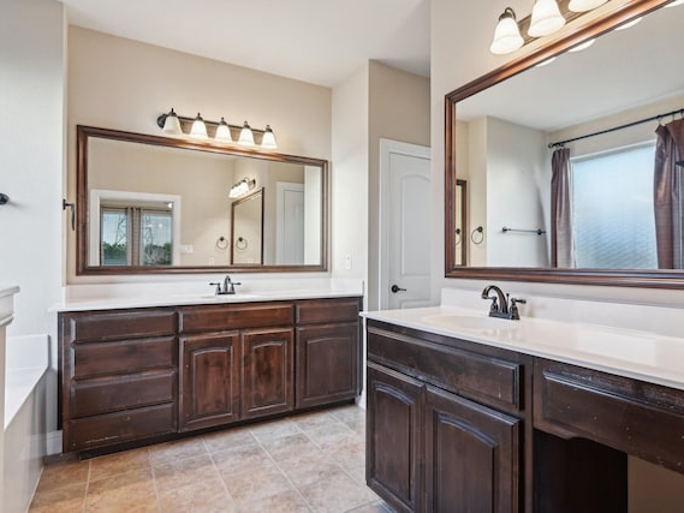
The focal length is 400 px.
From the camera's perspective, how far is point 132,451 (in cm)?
245

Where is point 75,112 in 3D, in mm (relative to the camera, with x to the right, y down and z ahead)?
(-1791, -969, 2686)

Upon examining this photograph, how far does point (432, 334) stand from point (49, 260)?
91.5 inches

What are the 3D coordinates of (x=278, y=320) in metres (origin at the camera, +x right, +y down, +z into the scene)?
(-0.46, 0.46, 2.87)

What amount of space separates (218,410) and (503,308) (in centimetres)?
194

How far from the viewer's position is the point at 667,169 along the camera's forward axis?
4.41ft

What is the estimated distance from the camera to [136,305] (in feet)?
7.93

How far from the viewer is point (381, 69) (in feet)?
10.5

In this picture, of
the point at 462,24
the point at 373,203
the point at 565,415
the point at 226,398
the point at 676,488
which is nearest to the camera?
the point at 565,415

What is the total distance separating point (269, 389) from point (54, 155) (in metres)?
2.04

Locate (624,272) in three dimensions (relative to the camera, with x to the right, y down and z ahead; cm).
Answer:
(105, 6, 145)

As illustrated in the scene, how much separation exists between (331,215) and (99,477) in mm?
2441

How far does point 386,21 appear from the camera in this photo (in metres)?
2.62

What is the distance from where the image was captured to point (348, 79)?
3425 mm

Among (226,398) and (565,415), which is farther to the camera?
(226,398)

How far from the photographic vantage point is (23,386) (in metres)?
2.01

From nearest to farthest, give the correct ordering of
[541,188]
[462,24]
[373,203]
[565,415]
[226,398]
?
[565,415] < [541,188] < [462,24] < [226,398] < [373,203]

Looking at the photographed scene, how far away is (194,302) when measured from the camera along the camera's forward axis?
2.58 meters

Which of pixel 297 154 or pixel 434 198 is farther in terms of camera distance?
pixel 297 154

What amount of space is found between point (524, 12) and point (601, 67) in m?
0.51

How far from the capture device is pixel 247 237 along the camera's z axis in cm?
327

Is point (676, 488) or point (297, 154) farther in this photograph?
point (297, 154)

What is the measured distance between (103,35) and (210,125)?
2.88 ft
